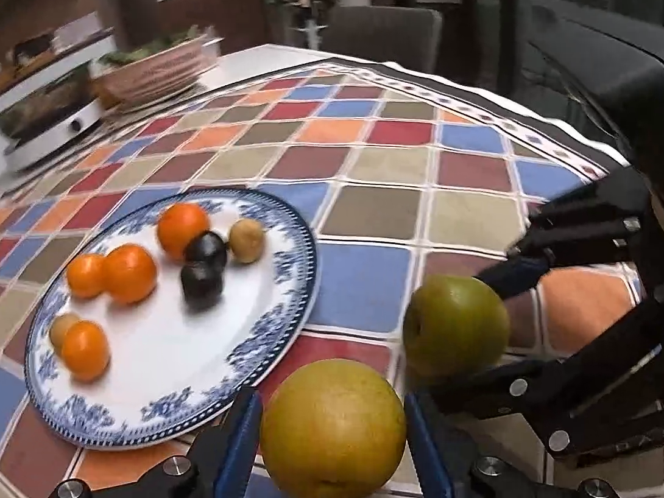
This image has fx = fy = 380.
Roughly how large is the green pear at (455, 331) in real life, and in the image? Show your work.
Actual size ≈ 4.1 cm
Opposite edges: (445, 275), (464, 373)
Size in the image = √((464 − 445)² + (373 − 275)²) = 100 px
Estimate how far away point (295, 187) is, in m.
0.302
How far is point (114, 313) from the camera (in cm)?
22.4
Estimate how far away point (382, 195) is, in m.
0.281
